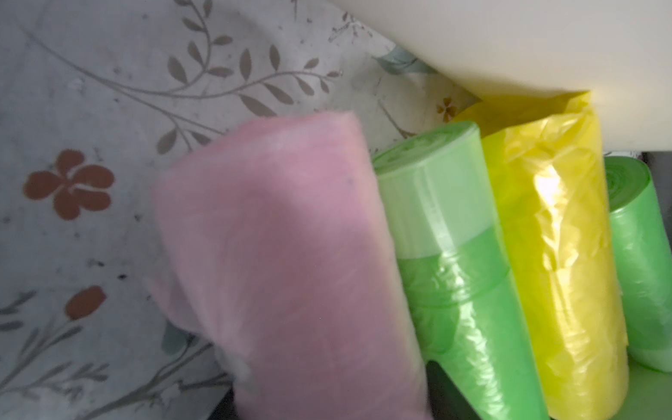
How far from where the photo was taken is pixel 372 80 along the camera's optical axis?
10.9 cm

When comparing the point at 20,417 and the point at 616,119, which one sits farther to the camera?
the point at 616,119

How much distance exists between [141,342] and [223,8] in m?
0.094

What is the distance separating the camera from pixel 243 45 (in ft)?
0.294

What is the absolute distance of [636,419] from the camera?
6.25 inches

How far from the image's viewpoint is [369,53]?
10.8cm

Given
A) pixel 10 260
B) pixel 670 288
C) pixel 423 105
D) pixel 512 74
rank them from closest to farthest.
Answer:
1. pixel 10 260
2. pixel 512 74
3. pixel 423 105
4. pixel 670 288

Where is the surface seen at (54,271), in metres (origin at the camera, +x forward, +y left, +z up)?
(0.074, 0.071, -0.015)

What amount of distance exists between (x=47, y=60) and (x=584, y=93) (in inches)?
6.00

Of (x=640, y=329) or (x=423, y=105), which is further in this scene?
(x=640, y=329)

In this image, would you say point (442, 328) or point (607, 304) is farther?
point (607, 304)

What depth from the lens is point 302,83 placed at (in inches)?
3.87

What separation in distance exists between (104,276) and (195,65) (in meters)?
0.060

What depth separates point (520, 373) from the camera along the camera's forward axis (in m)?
0.093

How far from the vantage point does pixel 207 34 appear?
0.085 m

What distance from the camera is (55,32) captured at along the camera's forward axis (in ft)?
0.235

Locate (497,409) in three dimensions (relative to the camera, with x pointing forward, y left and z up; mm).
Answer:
(90, -51, -59)

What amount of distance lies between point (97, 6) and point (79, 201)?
47 millimetres

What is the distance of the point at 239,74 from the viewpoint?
9.0 cm

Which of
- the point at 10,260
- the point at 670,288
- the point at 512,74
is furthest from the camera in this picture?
the point at 670,288

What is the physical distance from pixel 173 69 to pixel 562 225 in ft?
0.418

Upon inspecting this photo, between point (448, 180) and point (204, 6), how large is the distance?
8.3cm

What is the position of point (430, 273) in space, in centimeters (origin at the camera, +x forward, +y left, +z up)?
(8.1, -2.7, -1.7)
